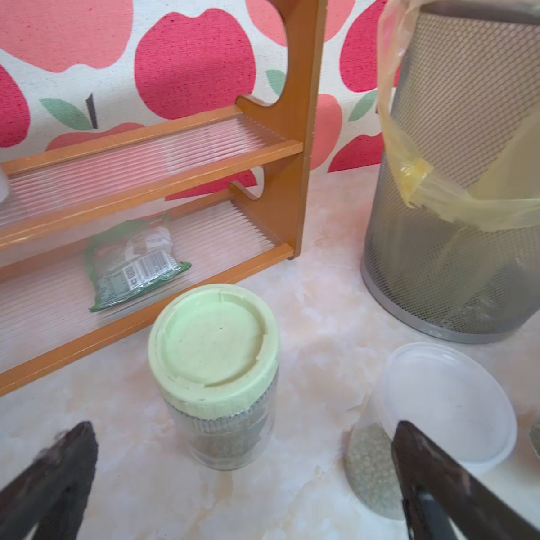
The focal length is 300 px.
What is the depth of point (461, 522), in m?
0.067
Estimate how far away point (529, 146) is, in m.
0.174
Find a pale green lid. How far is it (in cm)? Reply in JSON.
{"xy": [213, 338], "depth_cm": 18.6}
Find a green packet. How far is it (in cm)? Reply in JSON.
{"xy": [129, 259], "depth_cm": 37.0}
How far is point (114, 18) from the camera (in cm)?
39.3
